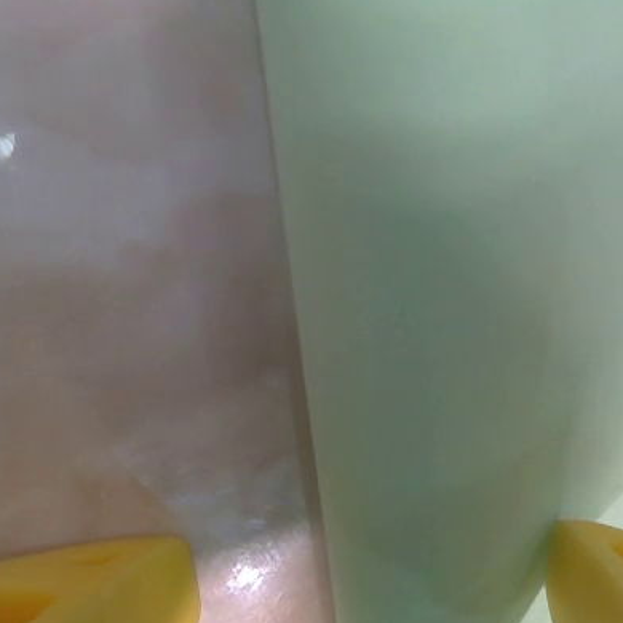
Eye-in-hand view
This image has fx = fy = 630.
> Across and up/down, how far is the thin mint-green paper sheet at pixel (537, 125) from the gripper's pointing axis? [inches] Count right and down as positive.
[0.8, -2.3]
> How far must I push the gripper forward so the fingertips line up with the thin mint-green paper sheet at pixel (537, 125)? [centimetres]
1.0
